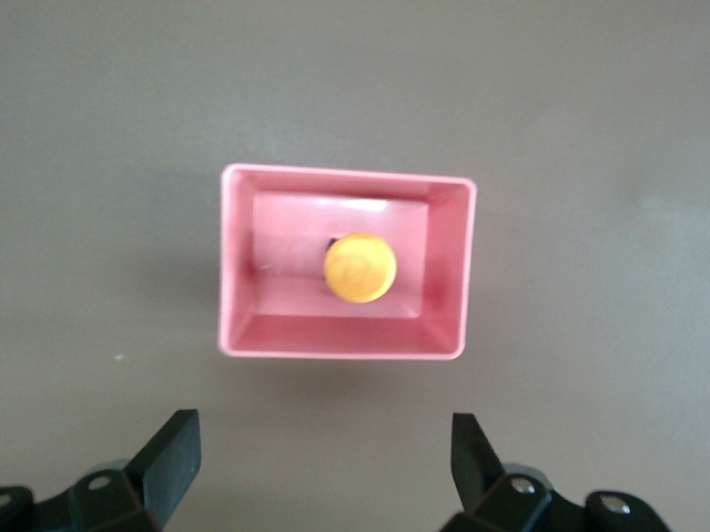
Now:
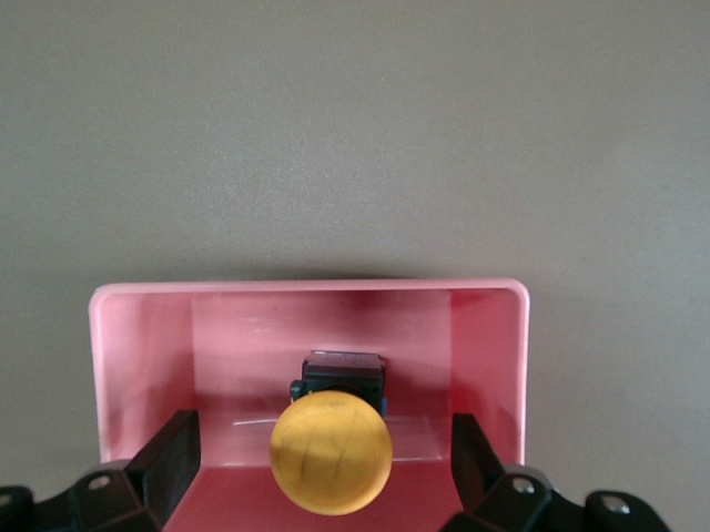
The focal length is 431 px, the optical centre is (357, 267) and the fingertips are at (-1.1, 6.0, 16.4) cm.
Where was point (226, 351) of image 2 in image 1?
[277, 234]
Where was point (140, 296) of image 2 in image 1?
[246, 175]
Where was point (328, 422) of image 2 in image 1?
[360, 247]
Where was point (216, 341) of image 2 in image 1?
[271, 226]
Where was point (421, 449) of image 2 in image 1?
[402, 310]
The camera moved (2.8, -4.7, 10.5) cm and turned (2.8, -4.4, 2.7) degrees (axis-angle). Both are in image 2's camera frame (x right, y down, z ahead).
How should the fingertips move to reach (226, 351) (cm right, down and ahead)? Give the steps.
Same point in image 1: (277, 234)
Lens distortion: small
Corrected for the turn = (277, 234) rotated by (-2.8, 4.4, -2.7) degrees = (310, 258)
Parallax in y = 258 - 351 = -93 px
Pixels from centre = 258 - 267 = -9 px
Depth = (focal length × move down - pixels from centre × move ahead) / parallax = (431 × (-4.7) - (-9) × 10.5) / (-93) = (-2025.7 - (-94.5)) / (-93) = -1931.2 / (-93) = 20.8 cm
Right of the camera = (x - centre x) × depth / focal length = (226 - 357) × 20.8 / 431 = -6.3 cm
Down from the camera = (y - centre y) × depth / focal length = (351 - 267) × 20.8 / 431 = 4.1 cm
From the fingertips = (right, down, depth) - fingertips = (-6.3, 4.1, 20.8) - (-1.1, 6.0, 16.4) = (-5.2, -1.9, 4.4) cm
Between the fingers? no
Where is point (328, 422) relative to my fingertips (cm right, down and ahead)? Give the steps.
Same point in image 1: (360, 247)
Lens distortion: small
Corrected for the turn = (360, 247) rotated by (-2.8, 4.4, -2.7) degrees = (393, 267)
Parallax in y = 267 - 422 = -155 px
Pixels from centre = 267 - 267 = 0 px
Depth = (focal length × move down - pixels from centre × move ahead) / parallax = (431 × (-4.7) - 0 × 10.5) / (-155) = (-2025.7 - 0) / (-155) = -2025.7 / (-155) = 13.1 cm
Right of the camera = (x - centre x) × depth / focal length = (328 - 357) × 13.1 / 431 = -0.9 cm
Down from the camera = (y - centre y) × depth / focal length = (422 - 267) × 13.1 / 431 = 4.7 cm
From the fingertips = (right, down, depth) - fingertips = (-0.9, 4.7, 13.1) - (-1.1, 6.0, 16.4) = (0.2, -1.3, -3.3) cm
Between the fingers? maybe
